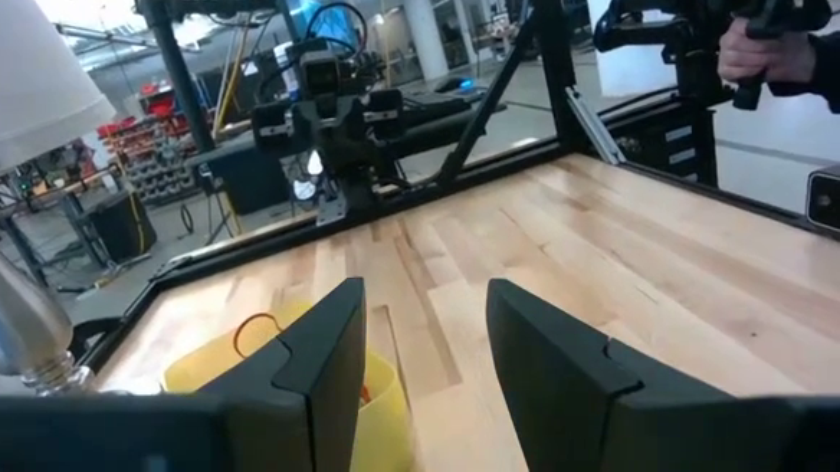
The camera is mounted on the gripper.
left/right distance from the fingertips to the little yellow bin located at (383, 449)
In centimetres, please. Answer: left: 1.2 cm
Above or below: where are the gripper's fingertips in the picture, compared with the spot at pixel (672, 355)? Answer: above
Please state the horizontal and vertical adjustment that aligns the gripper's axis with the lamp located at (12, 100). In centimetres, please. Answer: left: 22.5 cm; up: 2.8 cm
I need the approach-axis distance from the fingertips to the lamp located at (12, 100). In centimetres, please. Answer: about 17.4 cm
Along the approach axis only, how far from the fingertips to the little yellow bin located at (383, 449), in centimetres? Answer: about 9.6 cm
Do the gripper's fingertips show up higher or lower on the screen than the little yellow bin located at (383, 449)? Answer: higher
